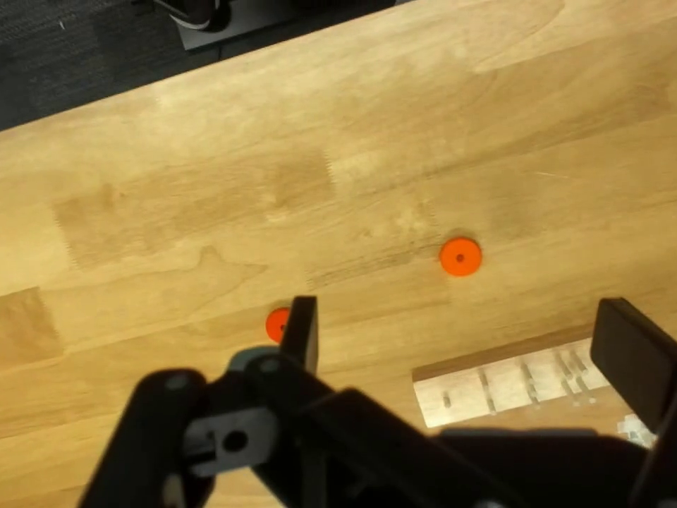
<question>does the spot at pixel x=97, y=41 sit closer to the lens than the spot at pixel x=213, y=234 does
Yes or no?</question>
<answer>No</answer>
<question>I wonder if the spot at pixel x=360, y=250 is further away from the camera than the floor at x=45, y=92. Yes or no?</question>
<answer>No</answer>
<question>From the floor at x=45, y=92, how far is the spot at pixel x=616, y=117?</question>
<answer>Approximately 1.290 m</answer>
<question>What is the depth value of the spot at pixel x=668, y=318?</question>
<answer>Approximately 0.482 m</answer>
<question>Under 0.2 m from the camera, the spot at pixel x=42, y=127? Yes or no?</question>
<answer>No</answer>
